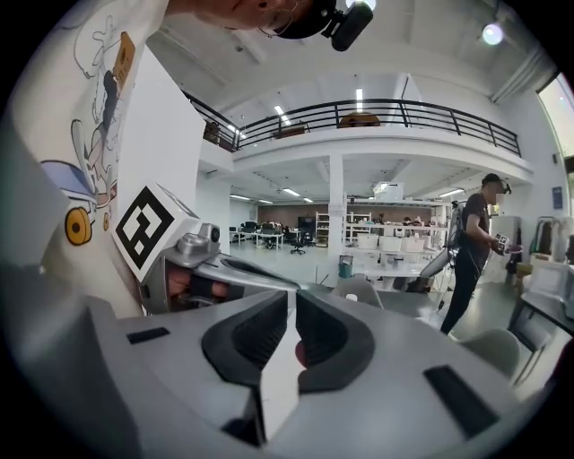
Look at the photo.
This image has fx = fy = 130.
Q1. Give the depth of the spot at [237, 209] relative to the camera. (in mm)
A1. 6092 mm.

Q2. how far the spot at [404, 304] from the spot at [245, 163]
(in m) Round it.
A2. 4.16 m.

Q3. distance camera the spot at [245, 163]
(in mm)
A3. 2965 mm.

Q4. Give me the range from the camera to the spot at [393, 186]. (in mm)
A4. 1876 mm.

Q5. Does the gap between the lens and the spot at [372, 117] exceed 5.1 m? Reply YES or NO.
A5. NO.

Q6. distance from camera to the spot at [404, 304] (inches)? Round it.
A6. 62 in.

